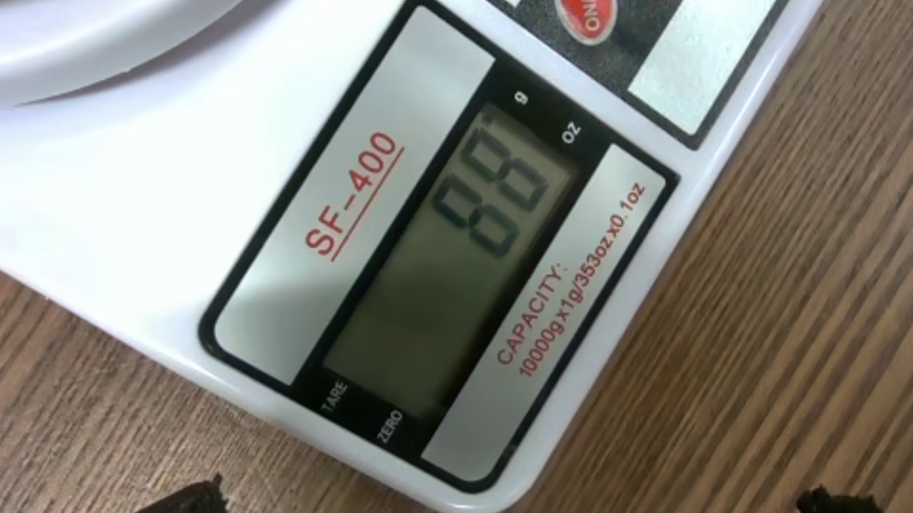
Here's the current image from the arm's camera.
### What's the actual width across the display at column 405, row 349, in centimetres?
2.1 centimetres.

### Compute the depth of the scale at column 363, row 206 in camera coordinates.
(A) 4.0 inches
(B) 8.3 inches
A

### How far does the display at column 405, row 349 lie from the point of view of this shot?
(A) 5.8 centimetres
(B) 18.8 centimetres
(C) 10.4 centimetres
C

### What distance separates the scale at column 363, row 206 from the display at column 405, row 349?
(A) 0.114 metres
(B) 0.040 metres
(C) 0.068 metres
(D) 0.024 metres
D

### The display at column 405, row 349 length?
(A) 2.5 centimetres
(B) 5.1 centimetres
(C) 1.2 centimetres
B

